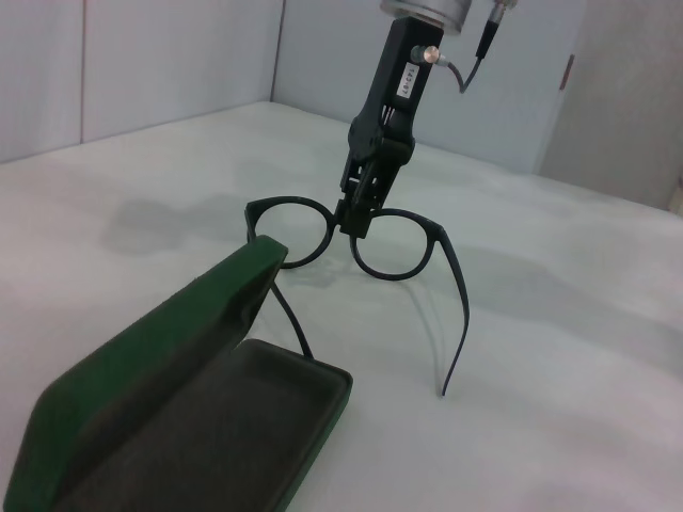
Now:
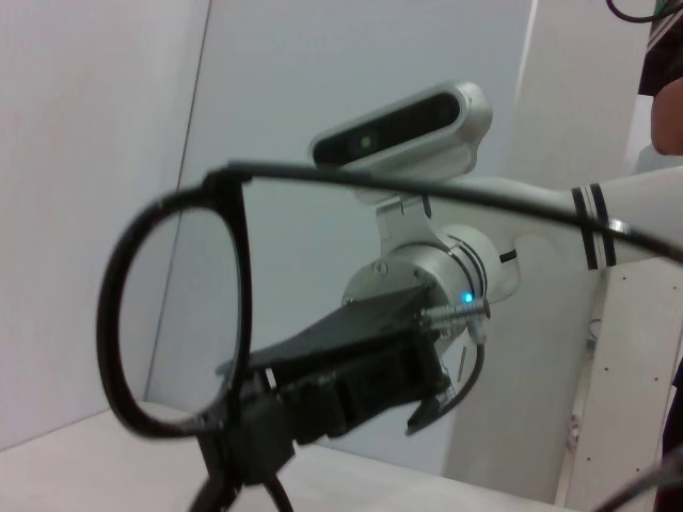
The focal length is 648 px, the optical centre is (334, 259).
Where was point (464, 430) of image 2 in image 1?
[561, 136]
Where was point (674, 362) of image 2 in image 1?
out of view
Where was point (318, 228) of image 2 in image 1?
out of view
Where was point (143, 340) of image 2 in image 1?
[272, 45]
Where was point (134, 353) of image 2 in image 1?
[265, 56]
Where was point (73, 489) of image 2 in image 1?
[225, 151]
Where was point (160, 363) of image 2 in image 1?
[287, 67]
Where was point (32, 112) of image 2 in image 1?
out of view
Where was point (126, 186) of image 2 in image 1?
out of view
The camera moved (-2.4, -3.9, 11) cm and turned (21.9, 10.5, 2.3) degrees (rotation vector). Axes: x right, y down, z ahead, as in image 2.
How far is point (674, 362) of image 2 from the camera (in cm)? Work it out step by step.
Same point in image 1: out of view, so can't triangulate
Estimated depth ≈ 175.8 cm
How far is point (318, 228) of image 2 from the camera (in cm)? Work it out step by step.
Same point in image 1: out of view, so can't triangulate
Estimated depth ≈ 79.6 cm
